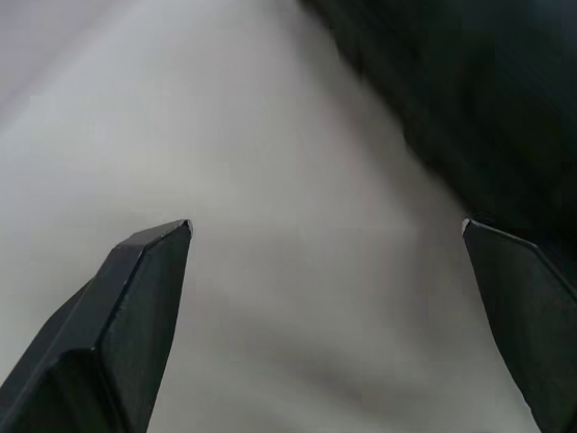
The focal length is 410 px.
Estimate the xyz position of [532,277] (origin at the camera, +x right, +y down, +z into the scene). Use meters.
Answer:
(0.043, 0.011, 0.071)

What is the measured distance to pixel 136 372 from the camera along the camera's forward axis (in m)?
0.068

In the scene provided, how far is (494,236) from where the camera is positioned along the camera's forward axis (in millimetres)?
82

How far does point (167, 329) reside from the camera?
0.271 feet

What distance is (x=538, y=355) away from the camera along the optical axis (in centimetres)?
7.0

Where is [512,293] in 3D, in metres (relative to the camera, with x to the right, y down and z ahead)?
(0.043, 0.015, 0.078)

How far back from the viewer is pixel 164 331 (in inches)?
3.17

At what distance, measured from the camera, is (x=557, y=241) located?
71 mm

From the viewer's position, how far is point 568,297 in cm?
6.3

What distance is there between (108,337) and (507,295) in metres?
0.071

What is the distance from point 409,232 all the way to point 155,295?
0.222ft

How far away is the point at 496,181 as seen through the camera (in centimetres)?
8.8

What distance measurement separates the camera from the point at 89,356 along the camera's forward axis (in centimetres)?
5.7

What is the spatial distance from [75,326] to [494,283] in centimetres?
7.7

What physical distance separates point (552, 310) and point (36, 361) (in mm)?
79

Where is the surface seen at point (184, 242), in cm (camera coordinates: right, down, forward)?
(-2.4, 0.6, 9.5)
